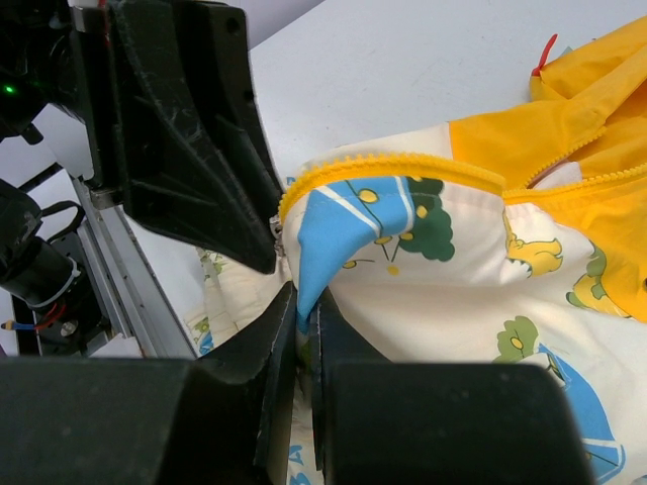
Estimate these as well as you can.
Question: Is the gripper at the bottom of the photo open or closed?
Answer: Closed on the fabric.

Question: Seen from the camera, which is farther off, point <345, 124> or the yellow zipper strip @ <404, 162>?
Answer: point <345, 124>

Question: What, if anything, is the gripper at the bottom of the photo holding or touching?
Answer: The gripper is holding a blue part of the printed fabric between its jaws.

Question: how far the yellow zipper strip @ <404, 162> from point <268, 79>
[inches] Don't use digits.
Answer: twenty-three inches

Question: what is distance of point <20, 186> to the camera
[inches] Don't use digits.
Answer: twenty-six inches

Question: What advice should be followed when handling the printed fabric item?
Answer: Pull gently to avoid snagging.

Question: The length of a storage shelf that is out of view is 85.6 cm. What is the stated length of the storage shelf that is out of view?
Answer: The stated length of the storage shelf is 85.6 cm.

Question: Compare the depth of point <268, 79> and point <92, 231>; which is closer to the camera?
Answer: point <92, 231>

